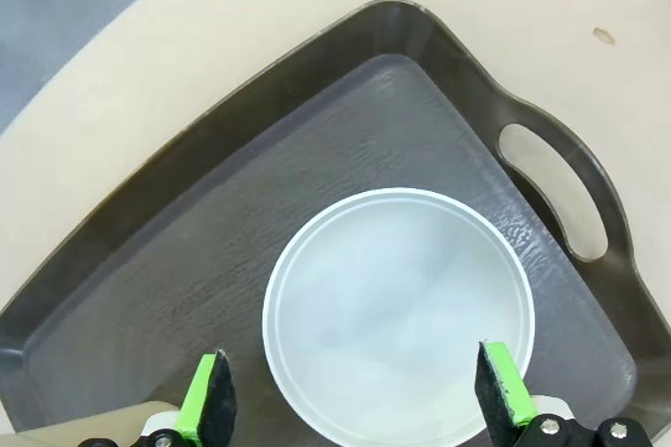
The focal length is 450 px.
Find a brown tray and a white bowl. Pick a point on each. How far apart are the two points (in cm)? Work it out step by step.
Brown tray: at (594, 180), depth ≈ 20.3 cm
White bowl: at (395, 308), depth ≈ 22.6 cm
Gap in the image plane ≈ 11.7 cm
Depth gap = 22.6 - 20.3 = 2.3 cm
Total distance = √(gap in the image plane² + depth gap²) = √(11.7² + 2.3²) = 11.9 cm
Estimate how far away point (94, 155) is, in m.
0.27
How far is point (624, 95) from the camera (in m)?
0.24
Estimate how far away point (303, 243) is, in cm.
19.1
